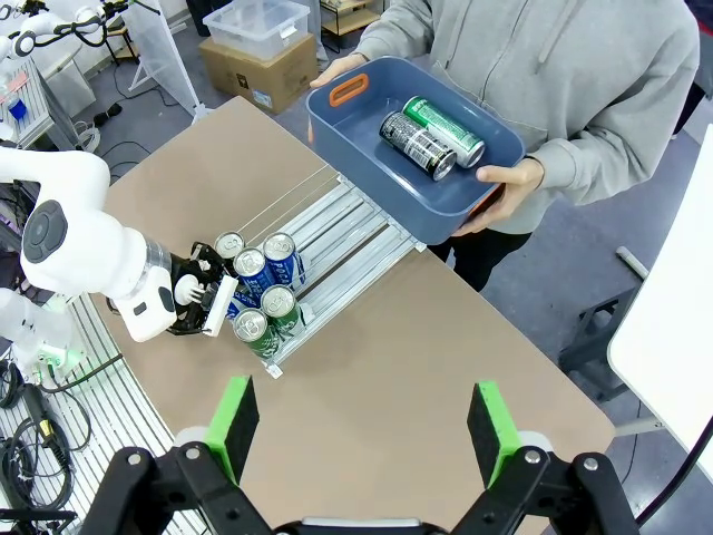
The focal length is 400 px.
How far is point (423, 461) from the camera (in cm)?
61.2
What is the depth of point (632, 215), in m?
1.85
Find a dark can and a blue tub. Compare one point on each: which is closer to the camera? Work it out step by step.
Dark can: at (402, 133), depth ~ 56.5 cm
Blue tub: at (348, 108), depth ~ 62.4 cm
Depths: 56.5 < 62.4
Answer: dark can
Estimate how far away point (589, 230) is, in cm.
181.5
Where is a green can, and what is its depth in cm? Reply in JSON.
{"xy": [469, 147], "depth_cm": 53.7}
